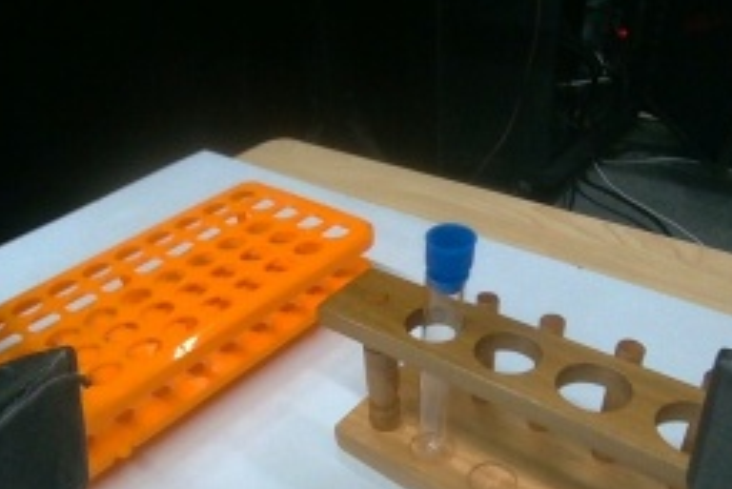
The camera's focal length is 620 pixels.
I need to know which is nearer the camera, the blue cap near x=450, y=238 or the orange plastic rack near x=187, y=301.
blue cap
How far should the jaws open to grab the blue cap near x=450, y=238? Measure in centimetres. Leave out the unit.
1.4
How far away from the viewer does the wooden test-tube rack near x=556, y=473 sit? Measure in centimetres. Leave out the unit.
25.5
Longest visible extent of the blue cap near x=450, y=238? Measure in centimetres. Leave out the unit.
2.2
